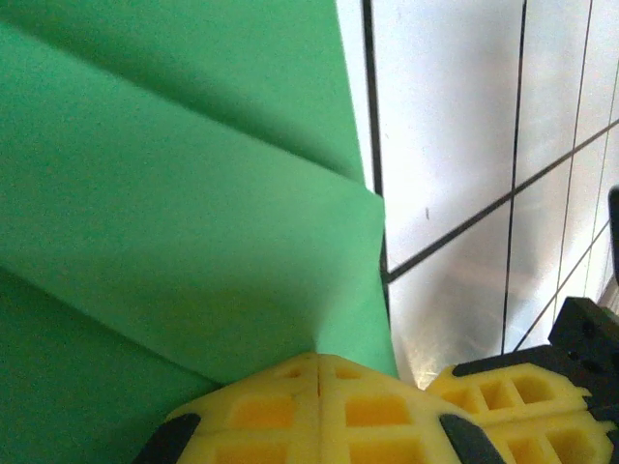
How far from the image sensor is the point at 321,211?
8.5cm

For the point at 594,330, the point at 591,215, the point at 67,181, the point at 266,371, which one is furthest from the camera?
the point at 591,215

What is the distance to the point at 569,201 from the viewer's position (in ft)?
0.826

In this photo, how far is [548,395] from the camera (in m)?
0.121

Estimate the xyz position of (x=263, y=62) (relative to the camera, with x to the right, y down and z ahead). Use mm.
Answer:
(-8, -31, 70)

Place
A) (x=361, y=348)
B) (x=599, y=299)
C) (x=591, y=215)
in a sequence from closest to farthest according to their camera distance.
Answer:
(x=361, y=348) < (x=591, y=215) < (x=599, y=299)

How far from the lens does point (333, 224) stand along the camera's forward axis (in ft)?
0.288

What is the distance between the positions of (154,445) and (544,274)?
0.250 meters

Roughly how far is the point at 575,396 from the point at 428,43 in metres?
0.115

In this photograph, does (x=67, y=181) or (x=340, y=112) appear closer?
(x=67, y=181)

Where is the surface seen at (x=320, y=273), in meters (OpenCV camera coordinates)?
(0.003, 0.009, 0.088)

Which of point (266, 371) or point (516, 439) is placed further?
point (516, 439)

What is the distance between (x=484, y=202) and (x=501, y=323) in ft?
0.255

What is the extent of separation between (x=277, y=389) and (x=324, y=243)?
0.032 m

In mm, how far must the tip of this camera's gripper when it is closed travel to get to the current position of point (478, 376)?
71

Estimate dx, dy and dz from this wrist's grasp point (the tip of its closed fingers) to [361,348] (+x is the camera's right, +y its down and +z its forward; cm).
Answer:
(1.4, -0.2, 1.4)

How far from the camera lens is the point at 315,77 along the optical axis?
0.079m

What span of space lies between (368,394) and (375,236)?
0.042 m

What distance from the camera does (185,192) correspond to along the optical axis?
0.062 m

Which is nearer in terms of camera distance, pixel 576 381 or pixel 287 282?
pixel 287 282

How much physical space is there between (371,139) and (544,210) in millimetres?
166

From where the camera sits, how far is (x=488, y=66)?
0.136m

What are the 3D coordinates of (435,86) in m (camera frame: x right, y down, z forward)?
(0.038, -0.044, 0.114)

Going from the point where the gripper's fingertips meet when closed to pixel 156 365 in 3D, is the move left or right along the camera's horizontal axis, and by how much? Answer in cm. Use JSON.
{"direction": "left", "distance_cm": 2.7}

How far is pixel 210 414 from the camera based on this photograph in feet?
0.210

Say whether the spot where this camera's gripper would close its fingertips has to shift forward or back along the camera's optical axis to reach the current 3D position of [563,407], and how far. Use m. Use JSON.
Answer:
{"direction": "forward", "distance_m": 0.020}

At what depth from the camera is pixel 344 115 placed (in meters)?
0.087
